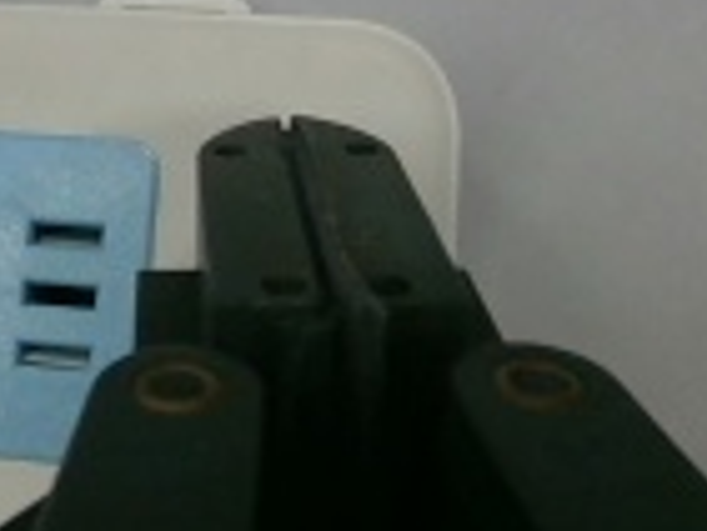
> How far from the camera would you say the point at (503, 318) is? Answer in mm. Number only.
148
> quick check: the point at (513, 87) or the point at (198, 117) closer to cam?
point at (198, 117)
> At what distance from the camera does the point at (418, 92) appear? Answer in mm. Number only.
120
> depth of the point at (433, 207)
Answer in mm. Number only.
116
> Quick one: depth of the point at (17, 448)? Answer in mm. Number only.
114
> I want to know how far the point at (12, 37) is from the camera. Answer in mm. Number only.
119
